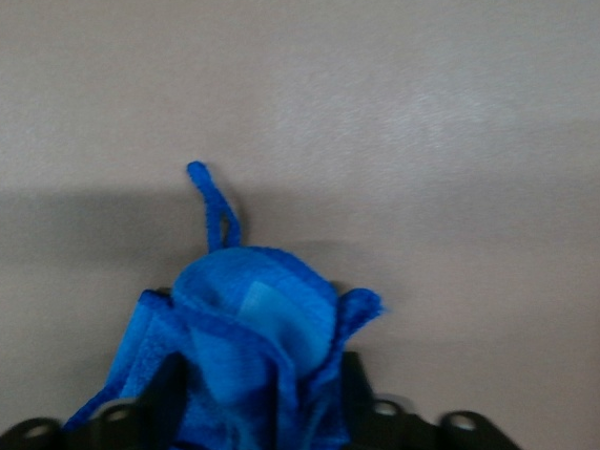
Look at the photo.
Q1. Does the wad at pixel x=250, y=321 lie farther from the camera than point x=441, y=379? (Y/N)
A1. N

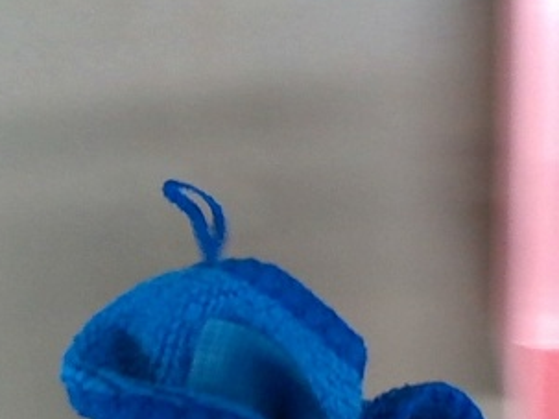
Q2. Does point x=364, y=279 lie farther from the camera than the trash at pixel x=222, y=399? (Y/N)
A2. Y

